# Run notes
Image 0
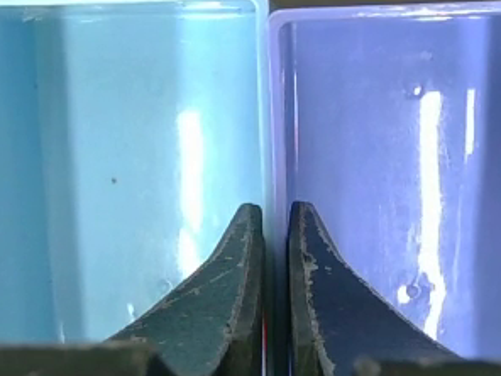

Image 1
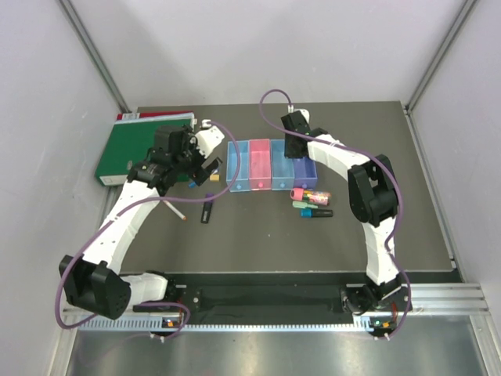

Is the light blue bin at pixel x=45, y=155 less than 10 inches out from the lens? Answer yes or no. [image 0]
yes

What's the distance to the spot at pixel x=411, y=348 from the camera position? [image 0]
3.0 inches

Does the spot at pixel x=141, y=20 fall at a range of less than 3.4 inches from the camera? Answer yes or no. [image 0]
no

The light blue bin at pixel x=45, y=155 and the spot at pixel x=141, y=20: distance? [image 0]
1.8 inches

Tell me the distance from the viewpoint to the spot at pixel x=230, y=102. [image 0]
6.8 inches

